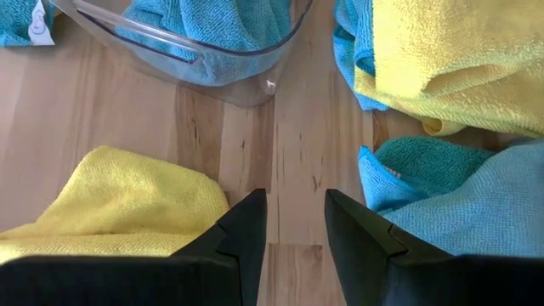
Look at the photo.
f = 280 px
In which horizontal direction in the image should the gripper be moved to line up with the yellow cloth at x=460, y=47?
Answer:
right
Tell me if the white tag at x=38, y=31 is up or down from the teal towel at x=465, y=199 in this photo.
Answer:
up
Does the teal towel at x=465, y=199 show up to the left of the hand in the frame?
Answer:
No.
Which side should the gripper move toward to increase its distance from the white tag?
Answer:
right
